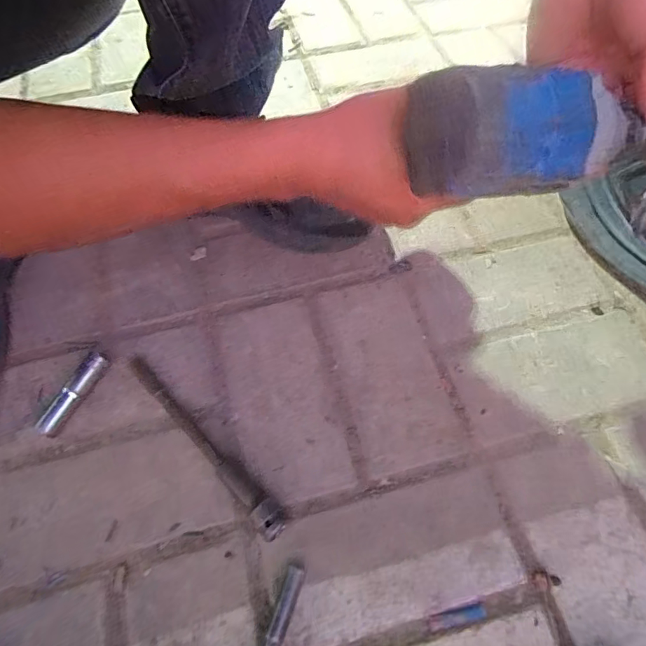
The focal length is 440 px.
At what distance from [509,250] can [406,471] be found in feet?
0.86

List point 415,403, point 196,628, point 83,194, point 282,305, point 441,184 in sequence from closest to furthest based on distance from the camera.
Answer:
1. point 441,184
2. point 83,194
3. point 196,628
4. point 415,403
5. point 282,305

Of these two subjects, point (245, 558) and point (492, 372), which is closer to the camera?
point (245, 558)

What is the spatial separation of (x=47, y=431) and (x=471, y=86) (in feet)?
1.30

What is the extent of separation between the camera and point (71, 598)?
31.9 cm

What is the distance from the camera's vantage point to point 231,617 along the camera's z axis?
1.028ft

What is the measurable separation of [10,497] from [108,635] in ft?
0.46

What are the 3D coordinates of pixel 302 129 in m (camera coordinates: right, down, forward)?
(-0.012, -0.109, 0.248)

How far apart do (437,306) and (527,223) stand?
0.16 meters

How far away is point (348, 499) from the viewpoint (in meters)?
0.35

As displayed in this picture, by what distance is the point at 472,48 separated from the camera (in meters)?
0.66

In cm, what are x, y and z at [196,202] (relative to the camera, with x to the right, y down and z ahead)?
(-7.7, -7.3, 26.7)

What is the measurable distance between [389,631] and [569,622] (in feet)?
0.42

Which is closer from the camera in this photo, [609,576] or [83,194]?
[83,194]

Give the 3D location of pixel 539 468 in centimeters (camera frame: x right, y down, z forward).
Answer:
(17.8, 11.9, 36.1)

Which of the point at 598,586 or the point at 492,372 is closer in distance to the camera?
the point at 598,586

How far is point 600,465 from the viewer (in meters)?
0.36

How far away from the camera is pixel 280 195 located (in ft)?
0.89

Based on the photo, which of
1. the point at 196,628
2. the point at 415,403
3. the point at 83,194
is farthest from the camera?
the point at 415,403

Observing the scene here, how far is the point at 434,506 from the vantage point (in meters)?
0.35

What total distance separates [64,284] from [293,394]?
267 mm

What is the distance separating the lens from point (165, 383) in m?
0.40

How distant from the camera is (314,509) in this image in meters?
0.35
